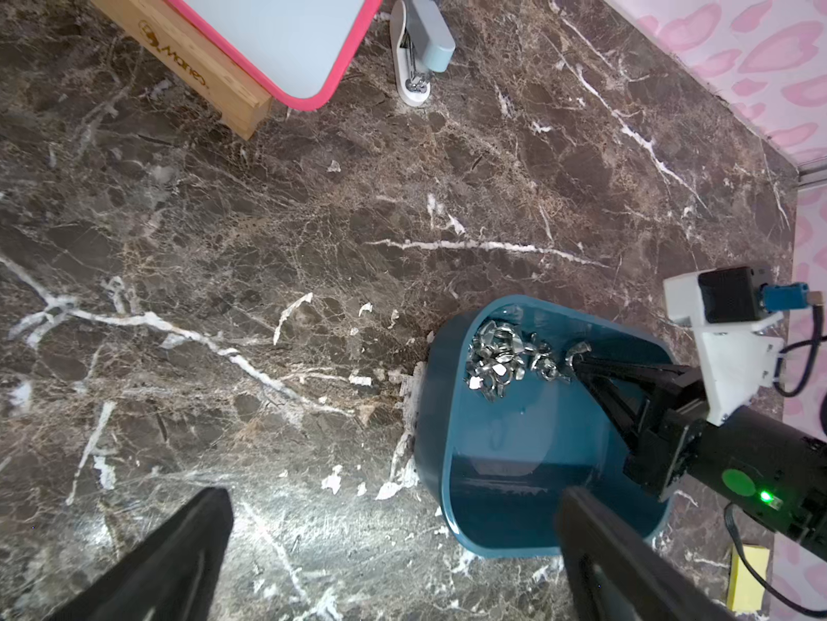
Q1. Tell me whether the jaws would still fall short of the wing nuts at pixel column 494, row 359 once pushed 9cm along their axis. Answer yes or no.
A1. Yes

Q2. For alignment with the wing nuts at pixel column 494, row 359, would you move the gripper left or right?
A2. Right!

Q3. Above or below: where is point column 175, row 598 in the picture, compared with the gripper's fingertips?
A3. Below

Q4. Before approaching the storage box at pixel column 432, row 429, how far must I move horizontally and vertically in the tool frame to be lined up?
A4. 2.7cm to the right, 8.7cm down

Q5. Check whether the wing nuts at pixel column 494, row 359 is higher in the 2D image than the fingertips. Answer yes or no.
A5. Yes

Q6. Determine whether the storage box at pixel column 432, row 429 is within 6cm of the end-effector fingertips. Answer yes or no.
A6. No

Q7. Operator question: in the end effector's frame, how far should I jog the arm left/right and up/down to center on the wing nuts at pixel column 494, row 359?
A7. 8.8cm to the right, 8.2cm down

